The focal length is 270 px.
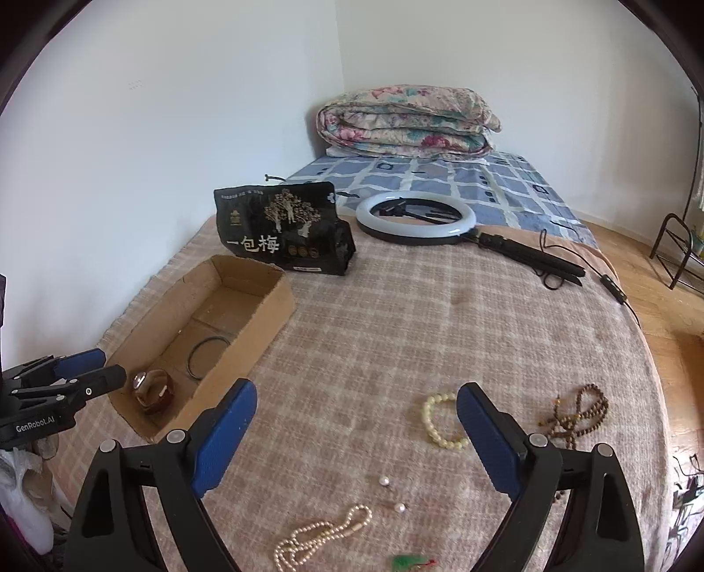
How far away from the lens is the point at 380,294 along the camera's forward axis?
373mm

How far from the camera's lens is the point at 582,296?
1.075 feet

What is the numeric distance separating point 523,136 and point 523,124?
72 millimetres

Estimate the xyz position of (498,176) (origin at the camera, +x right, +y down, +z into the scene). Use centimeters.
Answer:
(51.7, -46.3, 79.2)

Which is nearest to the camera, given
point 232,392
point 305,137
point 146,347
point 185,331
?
point 232,392

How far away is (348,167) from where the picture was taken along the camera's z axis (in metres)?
0.89

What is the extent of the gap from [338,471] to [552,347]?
0.29 m

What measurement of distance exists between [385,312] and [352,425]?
0.506 ft

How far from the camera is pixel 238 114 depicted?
589 mm

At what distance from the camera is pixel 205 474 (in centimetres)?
5.9

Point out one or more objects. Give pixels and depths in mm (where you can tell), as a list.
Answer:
- green pendant (411, 560)
- cream bead bracelet (435, 418)
- thin dark ring bangle (207, 354)
- ring light (416, 217)
- pearl necklace (321, 535)
- folded floral quilt (407, 121): 863 mm

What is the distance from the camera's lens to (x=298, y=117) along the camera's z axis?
86.9cm

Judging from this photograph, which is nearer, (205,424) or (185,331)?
(205,424)

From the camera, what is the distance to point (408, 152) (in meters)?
0.95

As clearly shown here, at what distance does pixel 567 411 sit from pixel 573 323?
0.491 feet

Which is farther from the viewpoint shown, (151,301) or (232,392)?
(151,301)

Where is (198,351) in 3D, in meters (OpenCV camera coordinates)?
(-0.208, 0.061, 0.317)

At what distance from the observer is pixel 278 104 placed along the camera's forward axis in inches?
28.92
